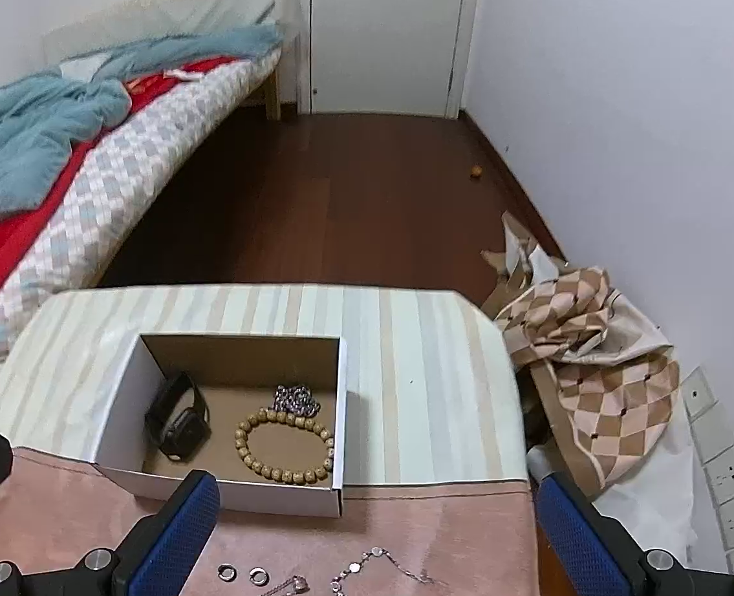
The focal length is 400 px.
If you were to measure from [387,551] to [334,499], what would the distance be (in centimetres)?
6.9

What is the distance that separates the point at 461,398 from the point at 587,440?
0.387 m

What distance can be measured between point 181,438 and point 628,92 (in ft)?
3.641

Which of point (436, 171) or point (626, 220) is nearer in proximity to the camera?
point (626, 220)

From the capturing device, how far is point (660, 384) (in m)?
0.552

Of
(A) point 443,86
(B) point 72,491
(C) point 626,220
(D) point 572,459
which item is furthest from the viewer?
(A) point 443,86

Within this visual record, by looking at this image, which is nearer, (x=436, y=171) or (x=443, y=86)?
(x=436, y=171)

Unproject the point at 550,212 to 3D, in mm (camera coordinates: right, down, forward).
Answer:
(611, -306, 1230)

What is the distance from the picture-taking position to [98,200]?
1.889 feet

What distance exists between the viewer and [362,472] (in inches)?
11.38

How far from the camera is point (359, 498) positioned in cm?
27.3

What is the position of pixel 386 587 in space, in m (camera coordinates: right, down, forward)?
(0.013, 0.199, 0.224)

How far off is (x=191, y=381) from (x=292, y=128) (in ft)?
6.309

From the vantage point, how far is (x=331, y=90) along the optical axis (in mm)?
2082

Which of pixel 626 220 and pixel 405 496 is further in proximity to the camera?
pixel 626 220

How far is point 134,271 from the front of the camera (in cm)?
112.5

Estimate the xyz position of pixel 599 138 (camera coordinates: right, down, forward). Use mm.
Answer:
(620, -465, 896)

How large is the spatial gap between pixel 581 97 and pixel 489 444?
3.659ft

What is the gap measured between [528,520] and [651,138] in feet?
2.836

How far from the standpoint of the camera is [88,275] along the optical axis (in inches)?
20.46

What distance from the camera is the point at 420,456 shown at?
30.0 centimetres

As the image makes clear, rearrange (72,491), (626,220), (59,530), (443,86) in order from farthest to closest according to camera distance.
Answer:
(443,86) > (626,220) > (72,491) > (59,530)

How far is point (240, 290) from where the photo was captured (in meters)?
0.428
